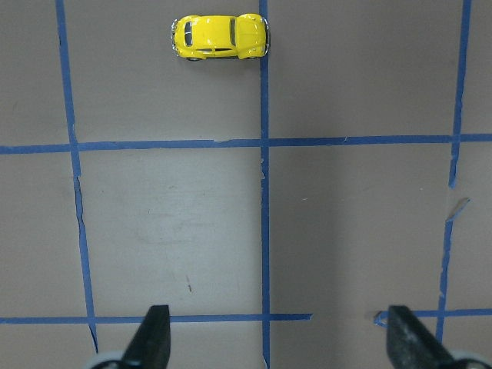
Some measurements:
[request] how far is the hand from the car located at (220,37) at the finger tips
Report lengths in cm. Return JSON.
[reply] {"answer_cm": 33.0}
